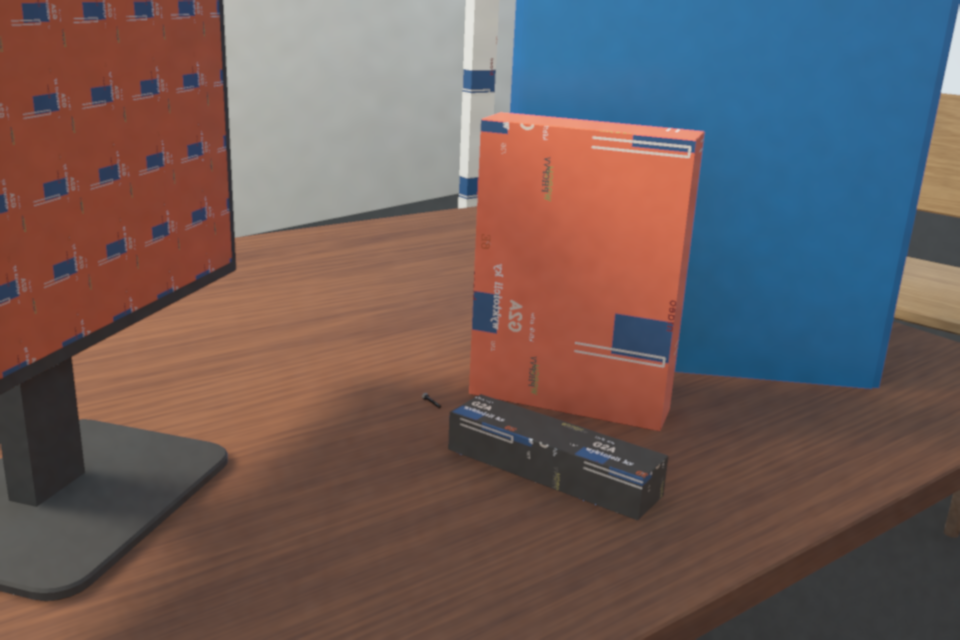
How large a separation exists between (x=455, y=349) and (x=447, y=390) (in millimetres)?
112

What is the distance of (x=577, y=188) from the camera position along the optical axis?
2.737ft

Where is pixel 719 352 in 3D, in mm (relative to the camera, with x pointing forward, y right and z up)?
(1005, 259, -35)

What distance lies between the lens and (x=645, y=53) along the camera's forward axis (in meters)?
0.910

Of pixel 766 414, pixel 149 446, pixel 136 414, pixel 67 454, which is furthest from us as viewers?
pixel 766 414

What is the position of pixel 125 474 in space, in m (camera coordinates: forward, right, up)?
(0.744, -0.284, -0.124)

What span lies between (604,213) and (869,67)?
30.6cm

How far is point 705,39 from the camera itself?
89.9 centimetres

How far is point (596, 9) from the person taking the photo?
2.958ft

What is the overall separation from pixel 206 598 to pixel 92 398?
0.353 m

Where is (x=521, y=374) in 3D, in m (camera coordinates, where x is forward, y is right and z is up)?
(0.912, 0.041, -0.054)

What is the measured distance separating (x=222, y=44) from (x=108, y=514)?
0.420 meters

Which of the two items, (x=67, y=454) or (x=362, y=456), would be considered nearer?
(x=67, y=454)

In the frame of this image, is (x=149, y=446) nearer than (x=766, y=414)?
Yes

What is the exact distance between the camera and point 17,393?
0.663m

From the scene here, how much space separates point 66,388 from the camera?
70.8cm

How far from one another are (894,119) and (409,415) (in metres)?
0.552

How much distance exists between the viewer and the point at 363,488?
759 millimetres

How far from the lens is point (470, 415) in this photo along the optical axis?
80.7 cm

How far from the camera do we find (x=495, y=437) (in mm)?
792

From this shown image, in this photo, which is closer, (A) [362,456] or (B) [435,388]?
(A) [362,456]

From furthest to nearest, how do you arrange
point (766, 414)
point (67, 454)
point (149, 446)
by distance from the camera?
point (766, 414)
point (149, 446)
point (67, 454)

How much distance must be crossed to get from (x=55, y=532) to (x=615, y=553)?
1.331ft
